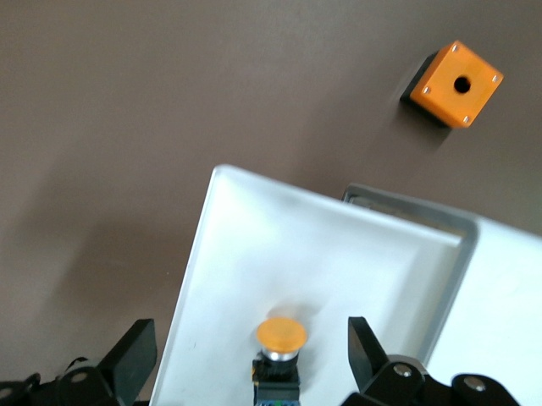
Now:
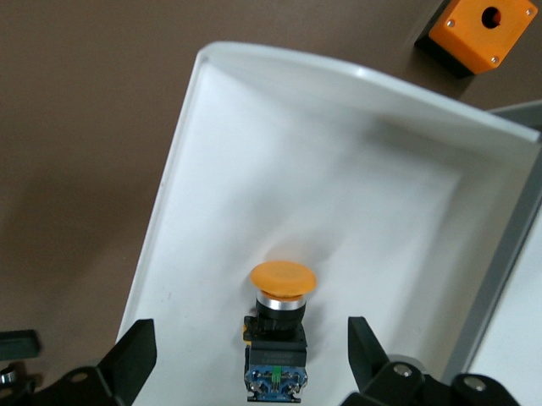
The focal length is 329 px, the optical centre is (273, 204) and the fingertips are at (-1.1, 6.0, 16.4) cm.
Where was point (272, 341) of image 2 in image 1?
[274, 382]
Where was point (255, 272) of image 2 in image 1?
[260, 330]
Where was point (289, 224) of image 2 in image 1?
[286, 289]
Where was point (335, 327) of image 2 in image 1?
[325, 364]
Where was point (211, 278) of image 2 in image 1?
[227, 331]
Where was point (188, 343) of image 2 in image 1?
[210, 380]
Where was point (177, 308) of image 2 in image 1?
[201, 354]
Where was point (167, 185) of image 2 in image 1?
[193, 263]
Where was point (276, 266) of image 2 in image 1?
[276, 324]
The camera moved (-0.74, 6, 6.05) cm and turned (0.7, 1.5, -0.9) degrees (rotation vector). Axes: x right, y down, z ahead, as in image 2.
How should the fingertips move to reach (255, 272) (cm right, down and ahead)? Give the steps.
Same point in image 1: (260, 330)
Lens distortion: small
Corrected for the turn = (260, 330) rotated by (-0.7, -1.5, 0.9) degrees = (249, 335)
Disparity in y = 335 − 272 = 63 px
Pixels from centre = 335 − 204 = 131 px
Depth = (focal length × move down − pixels from centre × move ahead) ÷ disparity = (329 × 6 − 131 × 6.05) ÷ 63 = (1974 − 792.55) ÷ 63 = 1181.45 ÷ 63 = 18.8 cm
Right of the camera = (x − centre x) × depth ÷ focal length = (255 − 273) × 18.8 ÷ 329 = -1.0 cm
Down from the camera = (y − centre y) × depth ÷ focal length = (272 − 204) × 18.8 ÷ 329 = 3.9 cm
From the fingertips = (right, down, depth) − fingertips = (-1.0, 3.9, 18.8) − (-1.1, 6.0, 16.4) = (0.1, -2.1, 2.4) cm
Is that point where the fingertips would close? no
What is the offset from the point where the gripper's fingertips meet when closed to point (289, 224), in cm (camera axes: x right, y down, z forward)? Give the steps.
Same point in image 1: (286, 289)
Lens distortion: small
Corrected for the turn = (286, 289) rotated by (-0.7, -1.5, 0.9) degrees = (276, 293)
Disparity in y = 293 − 224 = 69 px
Pixels from centre = 293 − 204 = 89 px
Depth = (focal length × move down − pixels from centre × move ahead) ÷ disparity = (329 × 6 − 89 × 6.05) ÷ 69 = (1974 − 538.45) ÷ 69 = 1435.55 ÷ 69 = 20.8 cm
Right of the camera = (x − centre x) × depth ÷ focal length = (289 − 273) × 20.8 ÷ 329 = 1.0 cm
Down from the camera = (y − centre y) × depth ÷ focal length = (224 − 204) × 20.8 ÷ 329 = 1.3 cm
From the fingertips = (right, down, depth) − fingertips = (1.0, 1.3, 20.8) − (-1.1, 6.0, 16.4) = (2.1, -4.7, 4.4) cm
Is that point where the fingertips would close? no
